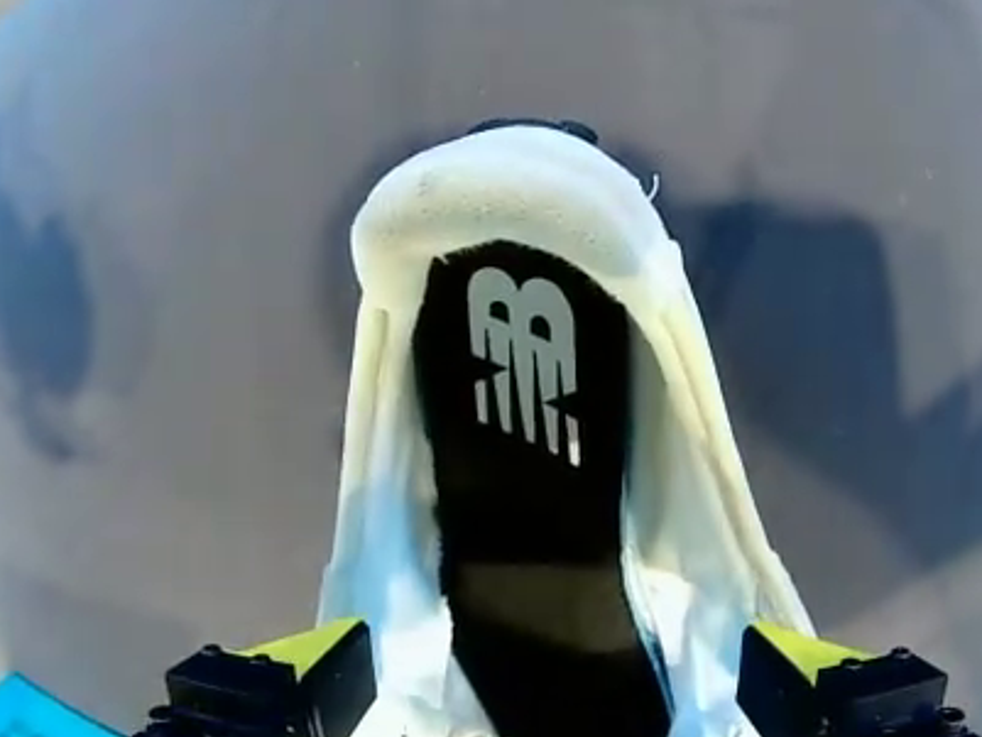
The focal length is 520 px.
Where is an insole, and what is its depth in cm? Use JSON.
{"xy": [522, 341], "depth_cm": 13.9}
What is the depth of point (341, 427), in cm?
18.9
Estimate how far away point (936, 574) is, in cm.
19.9
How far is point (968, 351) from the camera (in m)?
0.175
